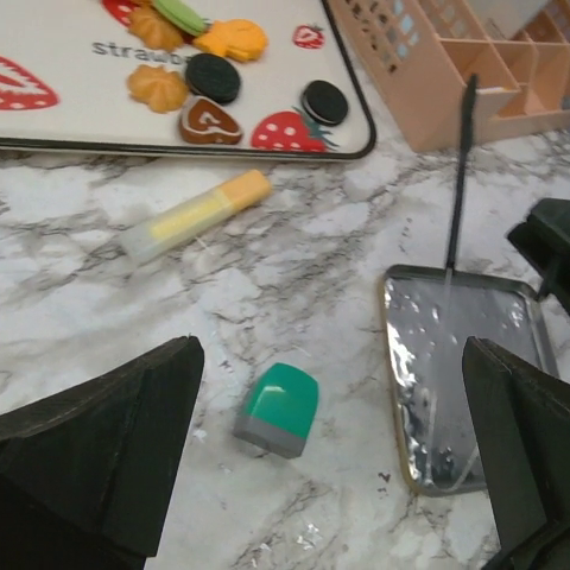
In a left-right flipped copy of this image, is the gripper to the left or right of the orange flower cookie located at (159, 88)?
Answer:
left
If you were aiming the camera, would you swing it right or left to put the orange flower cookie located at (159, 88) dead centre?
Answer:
left
